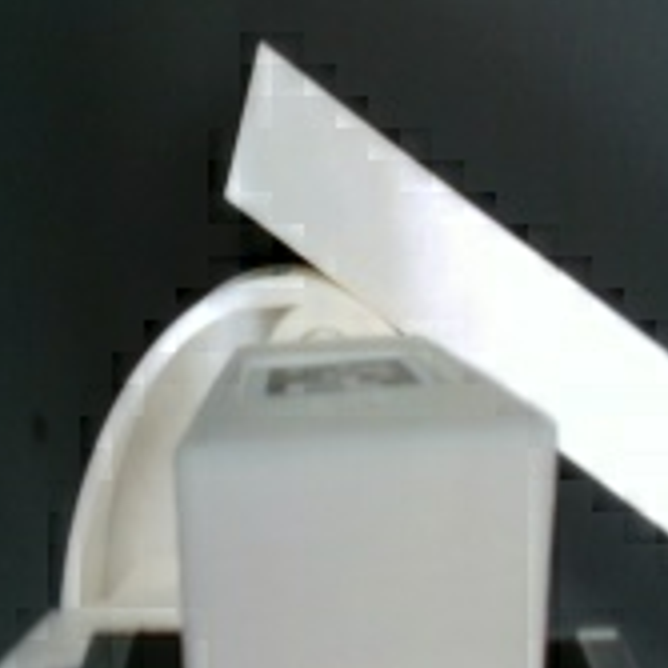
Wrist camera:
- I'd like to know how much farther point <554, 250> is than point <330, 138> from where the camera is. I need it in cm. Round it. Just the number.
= 3
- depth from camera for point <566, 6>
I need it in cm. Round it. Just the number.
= 17
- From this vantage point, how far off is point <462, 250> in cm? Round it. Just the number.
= 14
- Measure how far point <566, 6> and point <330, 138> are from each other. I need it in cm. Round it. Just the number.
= 7
